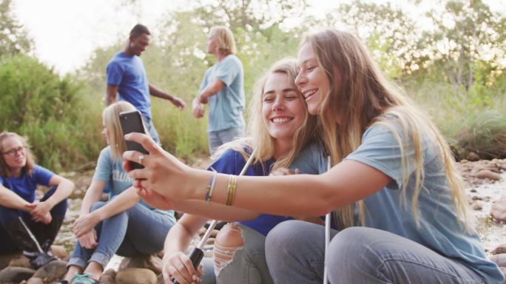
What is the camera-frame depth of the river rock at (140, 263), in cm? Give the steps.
Opposite edges: (120, 262), (161, 266)
Actual size across the line of sight ~ 26.4 cm
Size in pixels = sqrt((161 - 120)**2 + (266 - 262)**2) = 41 px
Focal length ~ 500 px
Distance from the camera = focal length * actual size / size in pixels = 500 * 26.4 / 41 = 322.0 cm
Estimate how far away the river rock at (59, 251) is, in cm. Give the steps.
Opposite edges: (51, 252), (68, 252)
Actual size across the line of sight ~ 13.0 cm
Size in pixels = 68 - 51 = 17 px
Distance from the camera = focal length * actual size / size in pixels = 500 * 13.0 / 17 = 382.4 cm
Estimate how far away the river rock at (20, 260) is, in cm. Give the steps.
Opposite edges: (9, 264), (30, 266)
Actual size across the line of sight ~ 14.9 cm
Size in pixels = sqrt((30 - 9)**2 + (266 - 264)**2) = 21 px
Distance from the camera = focal length * actual size / size in pixels = 500 * 14.9 / 21 = 354.8 cm
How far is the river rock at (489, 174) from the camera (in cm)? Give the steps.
Opposite edges: (475, 173), (500, 177)
Actual size across the line of sight ~ 27.5 cm
Size in pixels = sqrt((500 - 475)**2 + (177 - 173)**2) = 25 px
Distance from the camera = focal length * actual size / size in pixels = 500 * 27.5 / 25 = 550.0 cm
